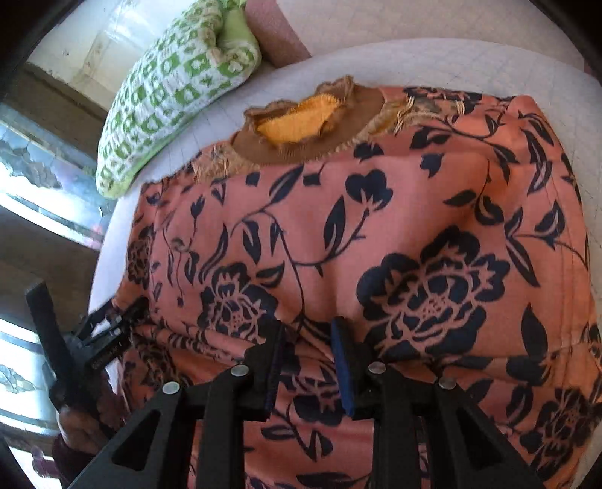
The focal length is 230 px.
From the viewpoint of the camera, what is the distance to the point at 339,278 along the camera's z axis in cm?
11.5

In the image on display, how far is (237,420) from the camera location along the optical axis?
0.06 metres

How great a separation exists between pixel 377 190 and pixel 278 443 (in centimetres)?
15.2

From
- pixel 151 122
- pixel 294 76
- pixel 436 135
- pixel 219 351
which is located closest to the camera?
pixel 436 135

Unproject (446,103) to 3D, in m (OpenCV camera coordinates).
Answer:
(0.104, -0.119, 0.117)

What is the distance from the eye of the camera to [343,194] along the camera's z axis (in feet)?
0.39

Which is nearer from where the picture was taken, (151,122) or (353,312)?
(353,312)

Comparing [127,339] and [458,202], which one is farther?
[127,339]

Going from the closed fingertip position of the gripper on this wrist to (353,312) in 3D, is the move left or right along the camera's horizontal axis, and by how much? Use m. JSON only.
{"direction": "right", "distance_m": 0.022}

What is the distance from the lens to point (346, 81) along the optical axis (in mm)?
159

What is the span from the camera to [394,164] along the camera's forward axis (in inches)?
4.12

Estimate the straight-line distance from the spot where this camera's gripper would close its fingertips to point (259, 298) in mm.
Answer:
33

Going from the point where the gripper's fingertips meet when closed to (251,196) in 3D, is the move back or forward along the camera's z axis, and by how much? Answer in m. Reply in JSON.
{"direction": "forward", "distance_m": 0.022}

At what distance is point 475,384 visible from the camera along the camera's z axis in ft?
0.24

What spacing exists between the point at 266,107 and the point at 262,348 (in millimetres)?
230

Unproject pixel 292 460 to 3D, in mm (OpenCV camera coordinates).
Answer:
(-8, 112, 97)

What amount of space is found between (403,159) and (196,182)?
0.705 feet

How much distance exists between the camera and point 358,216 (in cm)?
11.3

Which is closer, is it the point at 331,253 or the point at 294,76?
the point at 331,253

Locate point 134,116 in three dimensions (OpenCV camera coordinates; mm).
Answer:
(-324, -278, 280)

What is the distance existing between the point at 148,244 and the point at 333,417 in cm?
25.1

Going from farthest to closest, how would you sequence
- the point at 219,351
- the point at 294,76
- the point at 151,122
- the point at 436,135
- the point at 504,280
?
the point at 151,122 > the point at 294,76 > the point at 219,351 > the point at 436,135 > the point at 504,280

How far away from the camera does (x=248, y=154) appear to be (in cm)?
19.8

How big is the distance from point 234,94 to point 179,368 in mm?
420

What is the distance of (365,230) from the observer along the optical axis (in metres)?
0.11

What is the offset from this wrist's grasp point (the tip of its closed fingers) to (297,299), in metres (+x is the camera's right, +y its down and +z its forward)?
(-0.006, -0.017, -0.005)

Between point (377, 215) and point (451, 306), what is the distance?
56mm
